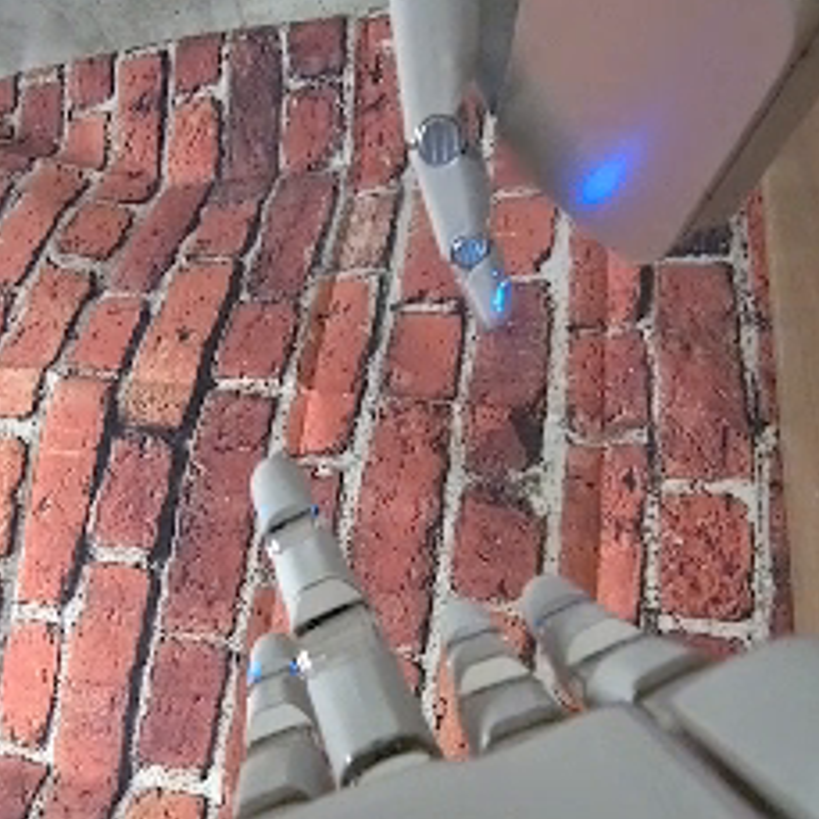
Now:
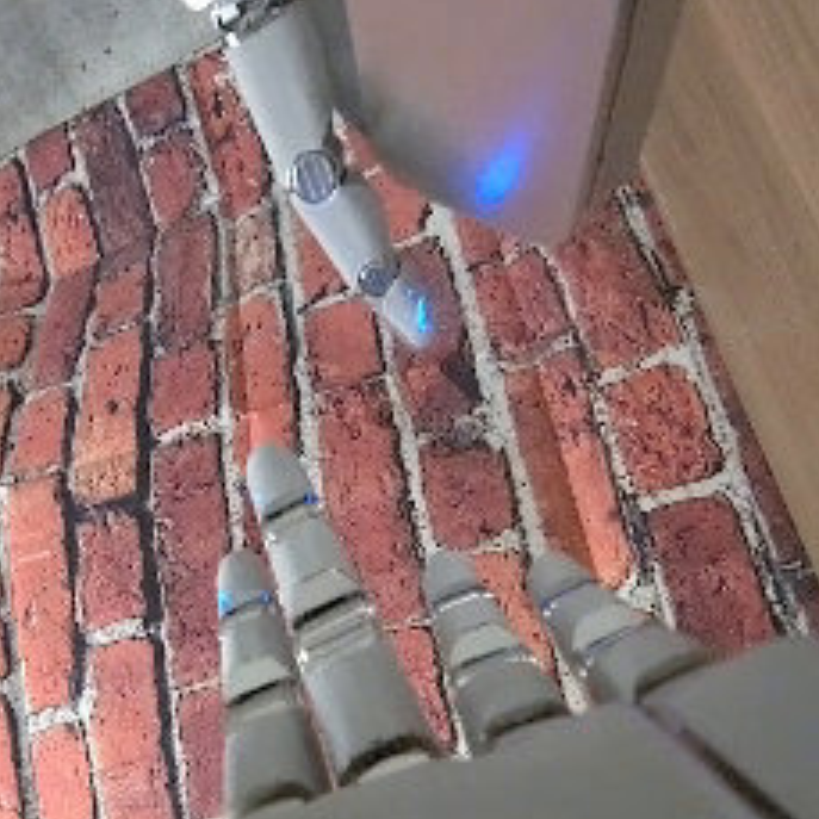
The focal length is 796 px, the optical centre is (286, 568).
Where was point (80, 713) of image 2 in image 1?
[63, 618]
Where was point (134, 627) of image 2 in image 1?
[139, 556]
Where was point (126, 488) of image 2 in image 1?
[172, 419]
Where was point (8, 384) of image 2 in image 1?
[90, 274]
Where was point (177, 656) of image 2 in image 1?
[171, 599]
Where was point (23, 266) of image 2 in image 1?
[139, 160]
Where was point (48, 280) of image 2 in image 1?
[158, 184]
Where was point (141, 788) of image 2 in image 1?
[99, 711]
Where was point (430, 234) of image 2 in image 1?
[543, 278]
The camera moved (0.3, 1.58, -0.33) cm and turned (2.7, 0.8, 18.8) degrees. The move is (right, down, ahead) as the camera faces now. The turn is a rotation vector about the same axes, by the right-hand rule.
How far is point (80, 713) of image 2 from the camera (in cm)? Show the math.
Same point in image 1: (63, 618)
Lens distortion: small, but non-square pixels can throw off triangulation
Depth by eye: about 61.0 cm
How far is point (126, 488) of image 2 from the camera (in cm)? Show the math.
Same point in image 1: (172, 419)
Lens distortion: small, but non-square pixels can throw off triangulation
Depth by eye: about 64.7 cm
